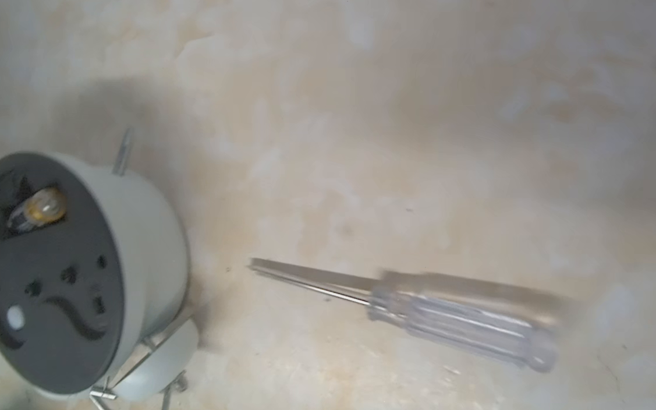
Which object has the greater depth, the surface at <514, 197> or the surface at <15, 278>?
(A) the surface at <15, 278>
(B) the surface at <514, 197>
A

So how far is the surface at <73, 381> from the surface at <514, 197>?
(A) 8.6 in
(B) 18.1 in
A

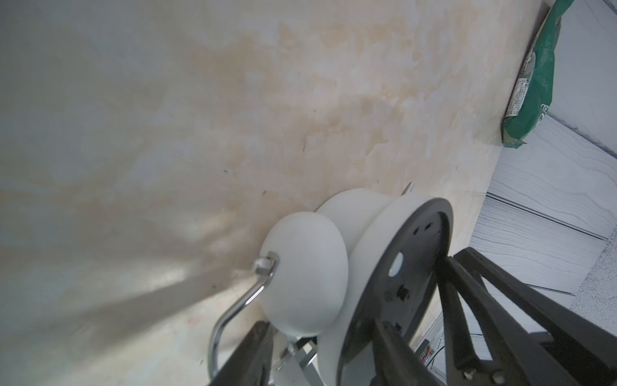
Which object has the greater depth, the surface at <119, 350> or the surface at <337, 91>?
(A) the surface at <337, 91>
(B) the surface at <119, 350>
A

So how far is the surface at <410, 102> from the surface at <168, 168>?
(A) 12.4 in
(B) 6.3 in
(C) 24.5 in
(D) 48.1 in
B

